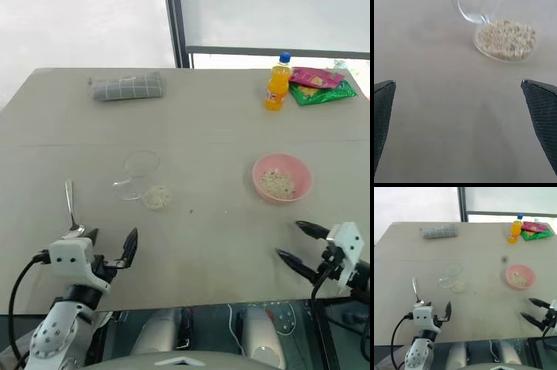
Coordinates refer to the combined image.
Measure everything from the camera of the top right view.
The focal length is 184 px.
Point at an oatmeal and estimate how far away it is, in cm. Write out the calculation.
Position in the image: (505, 39)
Edge pixels: (478, 33), (533, 46)
Size in the image = √((533 - 478)² + (46 - 33)²) = 57 px
Real size ≈ 5.5 cm
Depth = focal length · real size / size in the image = 184 · 5.5 / 57 = 17.8 cm
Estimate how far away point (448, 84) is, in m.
0.137
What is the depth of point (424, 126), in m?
0.107
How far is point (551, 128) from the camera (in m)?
0.075
